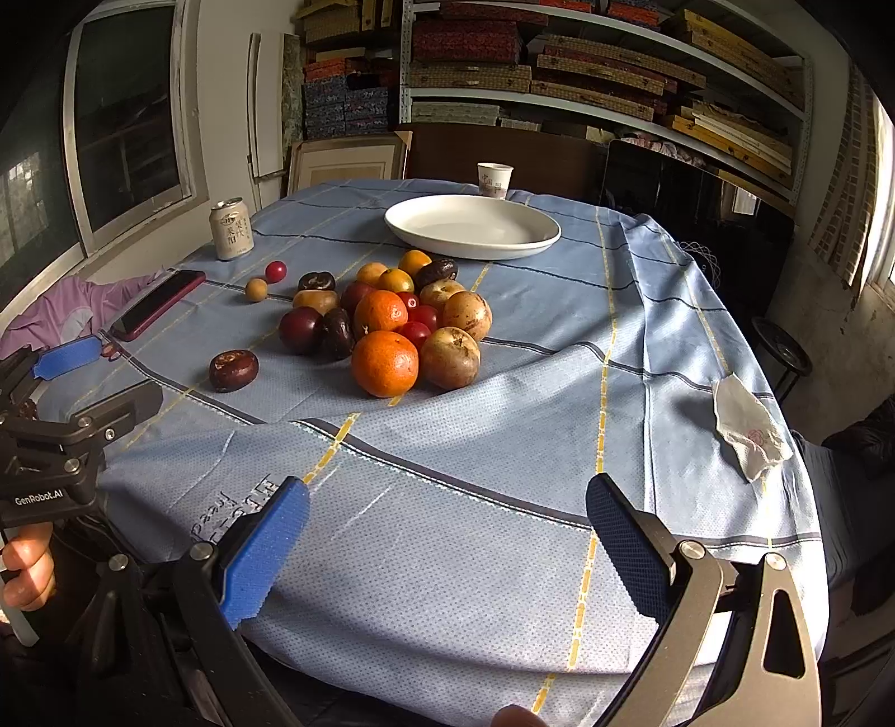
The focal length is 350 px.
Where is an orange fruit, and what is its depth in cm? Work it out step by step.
Position in the image: (384, 359)
Edge pixels: (351, 364), (418, 364)
Span in pixels = 418 - 351 = 67 px
Actual span ~ 4.5 cm
Depth = focal length * actual span / span in pixels = 350 * 4.5 / 67 = 23.5 cm
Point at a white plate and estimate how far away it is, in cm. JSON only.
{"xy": [455, 225], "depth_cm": 51.0}
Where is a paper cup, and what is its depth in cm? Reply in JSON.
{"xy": [492, 175], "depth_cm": 59.5}
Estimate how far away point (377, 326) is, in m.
0.265
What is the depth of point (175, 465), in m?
0.159
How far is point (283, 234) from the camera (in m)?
0.502
